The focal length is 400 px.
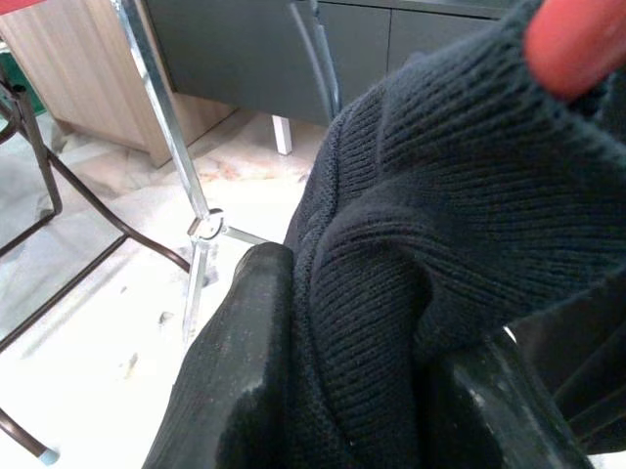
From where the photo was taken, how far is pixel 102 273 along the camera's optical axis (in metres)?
0.988

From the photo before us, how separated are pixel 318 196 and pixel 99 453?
0.837 meters

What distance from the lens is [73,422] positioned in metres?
0.746

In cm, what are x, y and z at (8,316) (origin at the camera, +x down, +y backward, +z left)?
(18.2, -91.6, 71.8)

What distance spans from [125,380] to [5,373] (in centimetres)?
26.5

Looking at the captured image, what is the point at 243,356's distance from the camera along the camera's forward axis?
5.4 cm

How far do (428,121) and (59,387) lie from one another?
38.05 inches

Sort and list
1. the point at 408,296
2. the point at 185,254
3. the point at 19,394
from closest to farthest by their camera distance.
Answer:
the point at 408,296, the point at 19,394, the point at 185,254

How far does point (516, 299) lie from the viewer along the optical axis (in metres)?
0.053

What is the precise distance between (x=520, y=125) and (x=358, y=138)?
27mm

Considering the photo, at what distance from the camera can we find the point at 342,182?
73mm

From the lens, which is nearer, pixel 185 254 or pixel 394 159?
pixel 394 159

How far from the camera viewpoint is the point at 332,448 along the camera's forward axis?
0.197ft

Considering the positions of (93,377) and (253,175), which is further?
(253,175)

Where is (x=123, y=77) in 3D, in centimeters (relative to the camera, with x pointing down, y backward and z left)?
(-43.6, -106.5, 52.5)

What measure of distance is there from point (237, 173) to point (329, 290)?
47.66 inches

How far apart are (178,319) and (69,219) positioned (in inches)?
20.84

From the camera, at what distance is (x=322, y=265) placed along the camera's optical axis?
6.4cm

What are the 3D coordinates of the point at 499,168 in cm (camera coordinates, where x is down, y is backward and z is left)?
(-0.9, -5.3, -2.5)

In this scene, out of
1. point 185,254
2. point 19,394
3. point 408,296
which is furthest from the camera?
point 185,254

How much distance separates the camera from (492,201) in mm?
54

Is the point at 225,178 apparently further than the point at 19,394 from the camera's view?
Yes

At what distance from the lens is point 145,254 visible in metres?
1.022
